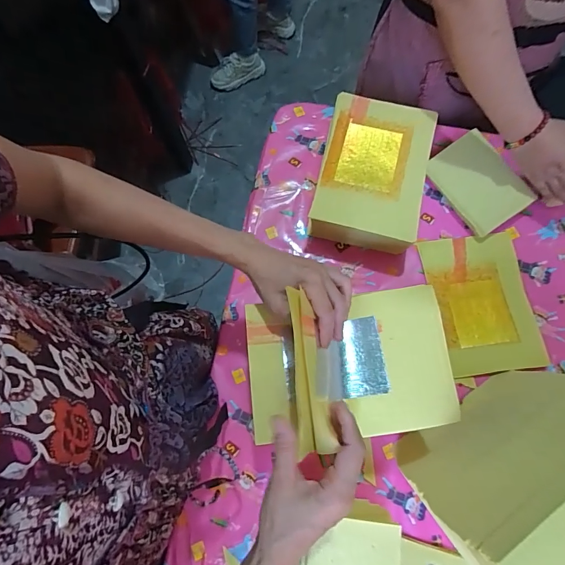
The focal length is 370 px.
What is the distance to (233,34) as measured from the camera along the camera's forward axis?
5.440 feet

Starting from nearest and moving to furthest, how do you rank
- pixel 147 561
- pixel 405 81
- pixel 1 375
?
pixel 1 375, pixel 147 561, pixel 405 81

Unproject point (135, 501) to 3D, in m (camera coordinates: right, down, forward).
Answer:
(-0.113, 0.168, 0.286)

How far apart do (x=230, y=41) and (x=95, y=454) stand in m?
1.864

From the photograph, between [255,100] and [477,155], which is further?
[255,100]

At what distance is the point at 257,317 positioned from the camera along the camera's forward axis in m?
0.458

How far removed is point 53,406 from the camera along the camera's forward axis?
0.645ft

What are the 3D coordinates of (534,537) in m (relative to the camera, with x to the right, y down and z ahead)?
(0.191, 0.193, 0.282)

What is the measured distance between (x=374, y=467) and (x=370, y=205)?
39.8 centimetres

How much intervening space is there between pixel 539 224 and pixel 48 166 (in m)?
0.732

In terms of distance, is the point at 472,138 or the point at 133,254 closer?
the point at 472,138

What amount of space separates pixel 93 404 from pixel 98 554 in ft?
0.403

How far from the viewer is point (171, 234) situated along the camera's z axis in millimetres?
399

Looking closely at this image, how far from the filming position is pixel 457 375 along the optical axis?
58.7 cm

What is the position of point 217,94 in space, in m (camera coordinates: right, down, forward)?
(-0.284, -0.820, 1.620)

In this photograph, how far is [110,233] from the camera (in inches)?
15.56

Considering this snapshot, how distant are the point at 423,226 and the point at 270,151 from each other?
1.006 ft

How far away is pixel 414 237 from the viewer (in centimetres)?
55.6

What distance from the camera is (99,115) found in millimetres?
1408

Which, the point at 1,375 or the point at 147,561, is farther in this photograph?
the point at 147,561

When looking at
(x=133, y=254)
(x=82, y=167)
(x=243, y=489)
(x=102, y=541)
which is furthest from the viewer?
(x=133, y=254)

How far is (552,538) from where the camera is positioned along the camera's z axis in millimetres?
281

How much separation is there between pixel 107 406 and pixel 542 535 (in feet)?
1.091
